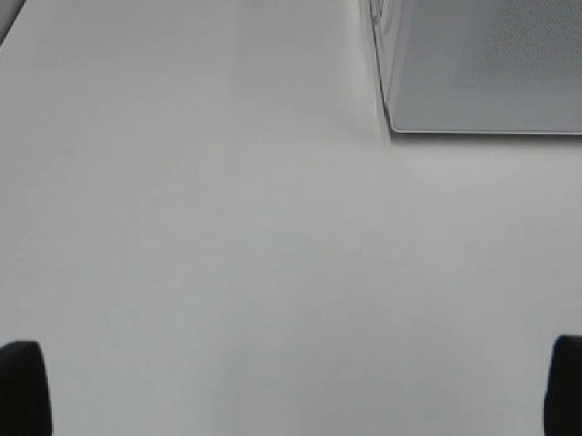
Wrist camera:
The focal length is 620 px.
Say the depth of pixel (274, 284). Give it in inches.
Roughly 16.1 inches.

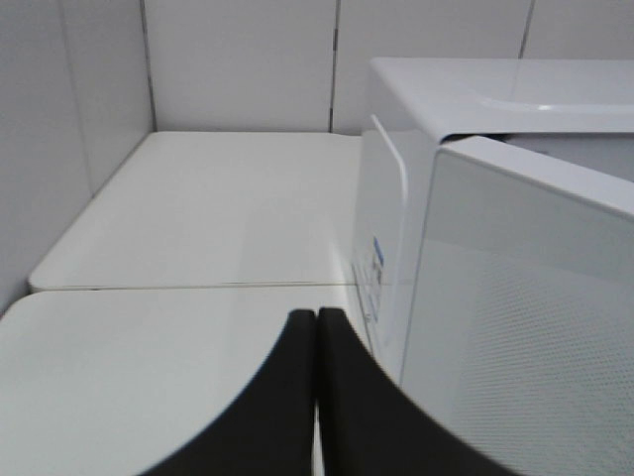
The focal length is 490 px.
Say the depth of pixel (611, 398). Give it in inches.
Roughly 8.1 inches.

